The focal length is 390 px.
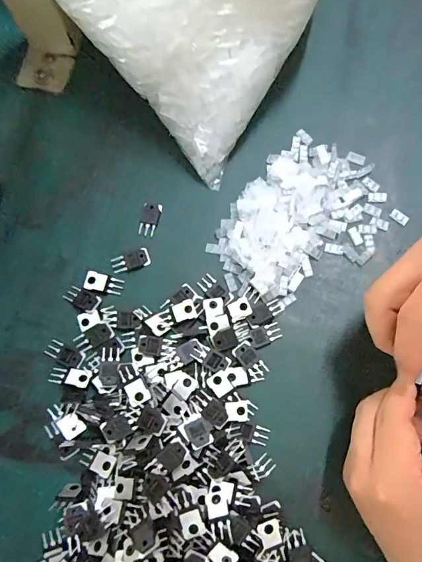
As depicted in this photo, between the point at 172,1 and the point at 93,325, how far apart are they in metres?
0.243

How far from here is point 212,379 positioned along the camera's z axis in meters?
0.298

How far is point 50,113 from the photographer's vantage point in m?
0.405

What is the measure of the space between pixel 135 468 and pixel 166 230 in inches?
7.61

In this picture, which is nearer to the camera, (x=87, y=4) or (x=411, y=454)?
(x=411, y=454)

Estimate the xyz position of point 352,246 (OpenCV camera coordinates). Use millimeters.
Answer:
(120, -28, 330)

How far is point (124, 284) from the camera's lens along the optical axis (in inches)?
13.44

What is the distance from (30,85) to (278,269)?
0.970 feet

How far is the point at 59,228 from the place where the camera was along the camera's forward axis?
36.9 centimetres

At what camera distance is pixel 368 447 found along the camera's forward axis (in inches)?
8.74

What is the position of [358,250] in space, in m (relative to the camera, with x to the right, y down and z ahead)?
(0.125, -0.025, 0.330)

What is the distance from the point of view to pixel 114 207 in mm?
368

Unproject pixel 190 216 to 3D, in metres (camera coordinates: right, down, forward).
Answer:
(-0.016, -0.054, 0.358)

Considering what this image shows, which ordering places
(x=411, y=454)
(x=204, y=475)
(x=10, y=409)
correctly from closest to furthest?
(x=411, y=454)
(x=204, y=475)
(x=10, y=409)

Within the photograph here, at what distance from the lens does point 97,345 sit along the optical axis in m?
0.323

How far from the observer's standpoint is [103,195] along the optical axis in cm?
37.5

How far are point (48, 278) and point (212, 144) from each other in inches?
7.02

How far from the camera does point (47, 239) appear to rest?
36.6 centimetres

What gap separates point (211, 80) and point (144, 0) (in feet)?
0.214

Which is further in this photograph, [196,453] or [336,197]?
[336,197]

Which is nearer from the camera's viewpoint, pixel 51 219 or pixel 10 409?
pixel 10 409

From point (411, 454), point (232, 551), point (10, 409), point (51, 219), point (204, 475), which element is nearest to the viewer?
point (411, 454)

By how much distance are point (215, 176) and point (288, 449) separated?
0.240 m
